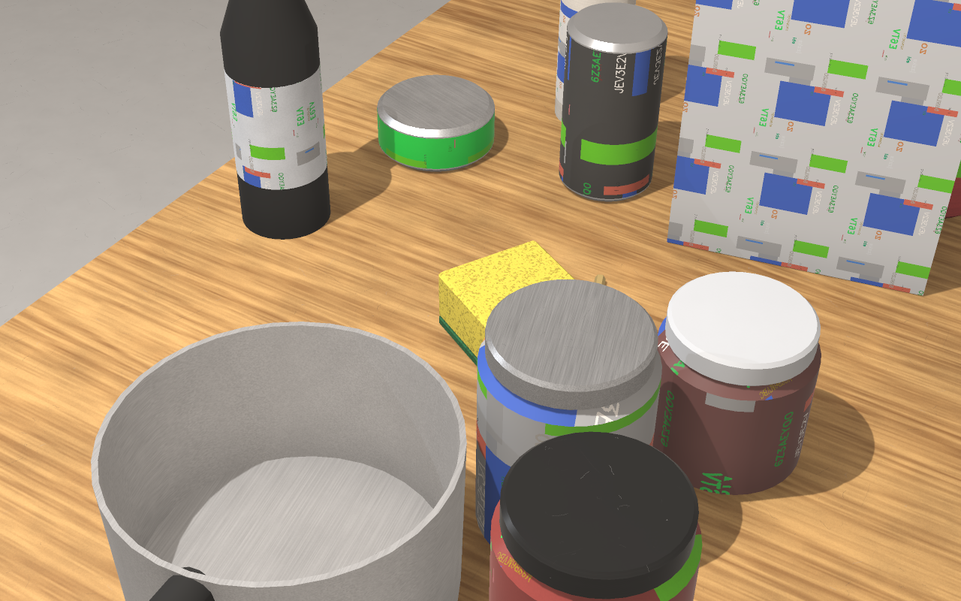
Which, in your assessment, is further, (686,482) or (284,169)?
(284,169)

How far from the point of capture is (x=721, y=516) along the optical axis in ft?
2.332

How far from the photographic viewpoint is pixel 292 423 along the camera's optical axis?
72.1cm

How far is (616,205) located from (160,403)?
385 millimetres

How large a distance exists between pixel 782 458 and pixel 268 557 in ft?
0.890

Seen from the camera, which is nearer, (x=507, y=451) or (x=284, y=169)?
(x=507, y=451)

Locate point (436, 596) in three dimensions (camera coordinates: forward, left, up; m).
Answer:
(0.621, 0.020, -0.136)

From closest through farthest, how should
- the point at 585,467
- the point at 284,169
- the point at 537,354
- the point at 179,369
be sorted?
the point at 585,467 < the point at 537,354 < the point at 179,369 < the point at 284,169

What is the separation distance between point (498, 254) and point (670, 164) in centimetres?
20.9

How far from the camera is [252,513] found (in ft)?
2.308

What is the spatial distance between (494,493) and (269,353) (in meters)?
0.136

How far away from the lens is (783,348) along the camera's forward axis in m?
0.673

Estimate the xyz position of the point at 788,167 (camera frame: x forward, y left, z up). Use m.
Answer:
(0.834, -0.191, 0.082)

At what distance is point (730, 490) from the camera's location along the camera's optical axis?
0.713 metres

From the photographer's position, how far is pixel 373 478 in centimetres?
72.4

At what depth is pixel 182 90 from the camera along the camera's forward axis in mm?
2441

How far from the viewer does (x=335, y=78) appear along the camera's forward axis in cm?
248.1
